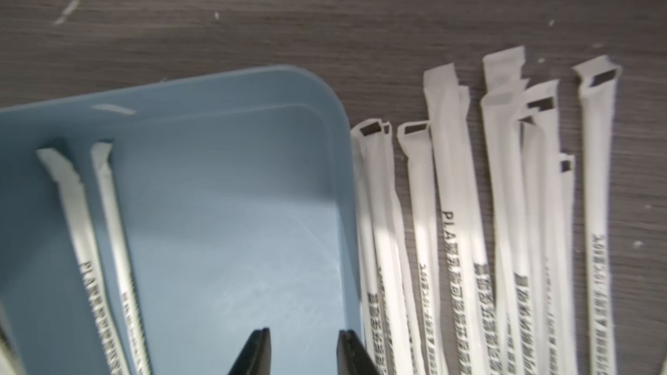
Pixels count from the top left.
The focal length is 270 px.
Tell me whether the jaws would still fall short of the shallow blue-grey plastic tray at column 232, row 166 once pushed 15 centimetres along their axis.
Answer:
No.
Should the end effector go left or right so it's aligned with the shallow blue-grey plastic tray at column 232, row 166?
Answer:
Left.
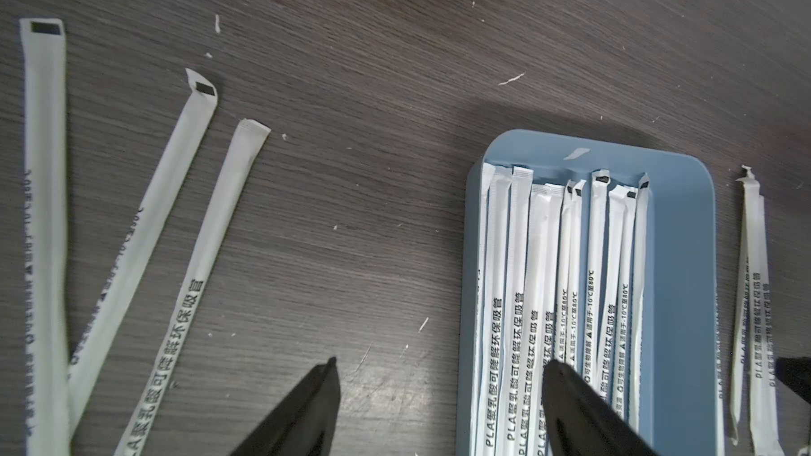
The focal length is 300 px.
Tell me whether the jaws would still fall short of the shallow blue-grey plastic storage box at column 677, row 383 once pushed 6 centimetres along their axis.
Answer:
Yes.
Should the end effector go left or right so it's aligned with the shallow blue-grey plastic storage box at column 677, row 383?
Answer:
Right.
